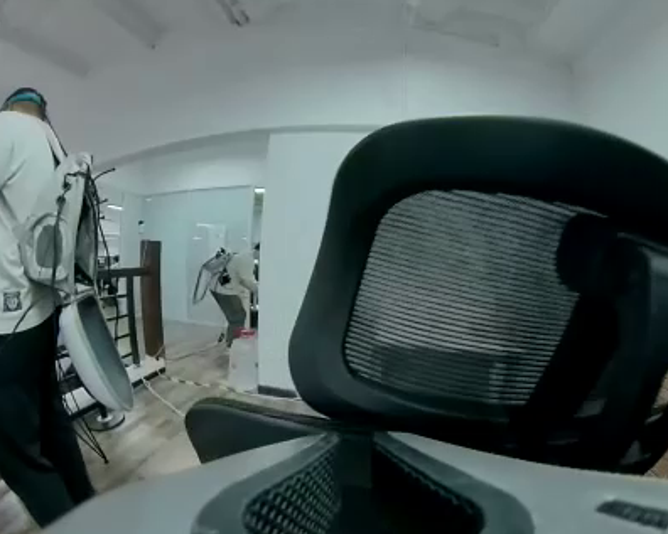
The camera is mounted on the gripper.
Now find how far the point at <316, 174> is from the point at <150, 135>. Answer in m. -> 1.77
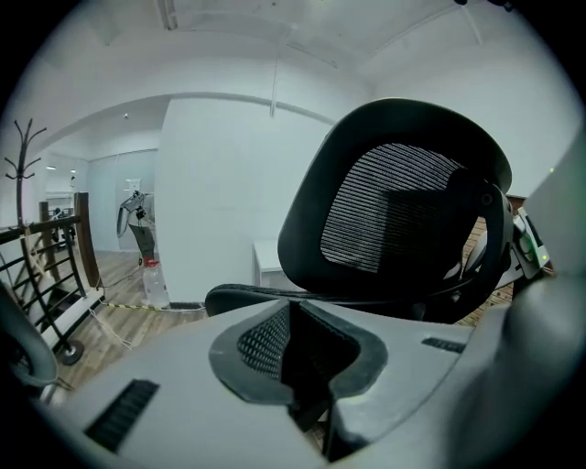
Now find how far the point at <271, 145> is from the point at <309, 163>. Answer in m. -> 0.43
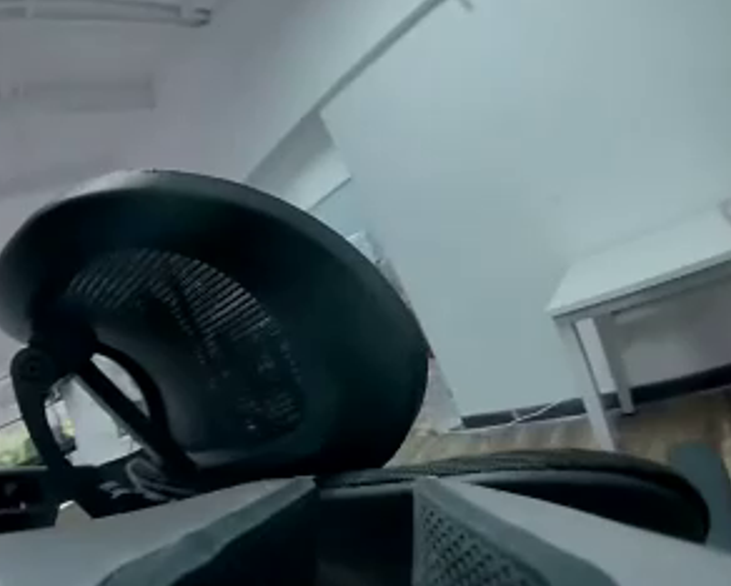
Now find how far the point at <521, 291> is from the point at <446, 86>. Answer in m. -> 1.07
